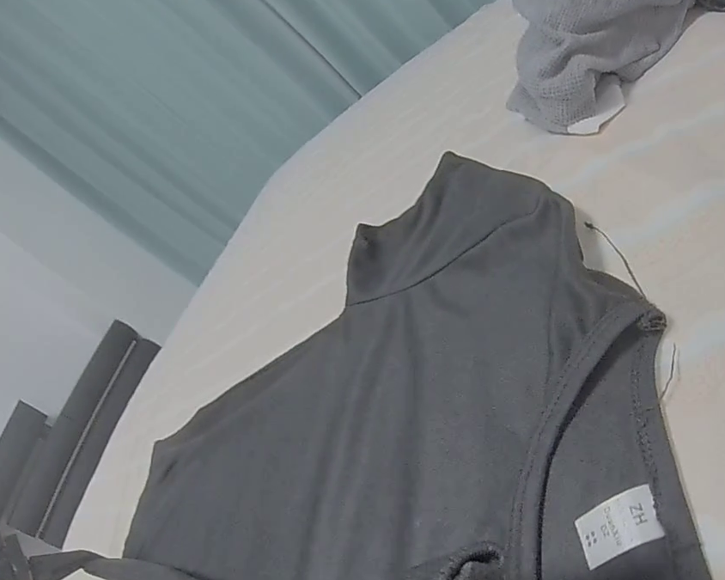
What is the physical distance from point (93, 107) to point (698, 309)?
2458 millimetres

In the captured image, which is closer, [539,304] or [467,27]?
[539,304]

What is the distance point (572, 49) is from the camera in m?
0.281

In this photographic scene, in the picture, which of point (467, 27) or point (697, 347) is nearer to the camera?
point (697, 347)

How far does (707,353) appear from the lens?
0.449 feet

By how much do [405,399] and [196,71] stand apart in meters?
1.910

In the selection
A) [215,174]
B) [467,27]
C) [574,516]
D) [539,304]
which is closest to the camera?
[574,516]

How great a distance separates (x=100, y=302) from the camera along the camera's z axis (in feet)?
7.694

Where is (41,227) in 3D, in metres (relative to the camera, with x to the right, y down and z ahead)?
(-1.741, -0.396, 2.216)

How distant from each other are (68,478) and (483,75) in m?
2.309

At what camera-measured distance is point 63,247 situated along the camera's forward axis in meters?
2.277

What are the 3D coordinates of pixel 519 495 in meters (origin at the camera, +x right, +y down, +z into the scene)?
(0.061, 0.080, 0.154)

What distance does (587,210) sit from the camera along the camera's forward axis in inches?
9.54

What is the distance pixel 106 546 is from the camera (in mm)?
548

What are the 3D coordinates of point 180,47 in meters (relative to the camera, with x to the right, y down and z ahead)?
(-0.734, -0.973, 1.679)

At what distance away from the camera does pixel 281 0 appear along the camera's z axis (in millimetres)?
1442

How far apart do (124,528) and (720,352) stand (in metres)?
0.680

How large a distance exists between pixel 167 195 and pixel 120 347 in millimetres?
821

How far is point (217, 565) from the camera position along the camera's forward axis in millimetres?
287

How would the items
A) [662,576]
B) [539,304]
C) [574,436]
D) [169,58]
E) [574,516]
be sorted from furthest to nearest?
[169,58], [539,304], [574,436], [574,516], [662,576]

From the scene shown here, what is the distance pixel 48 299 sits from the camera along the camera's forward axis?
2.173 meters

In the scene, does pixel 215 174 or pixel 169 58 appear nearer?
pixel 169 58

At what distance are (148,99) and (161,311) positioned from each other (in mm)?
1183
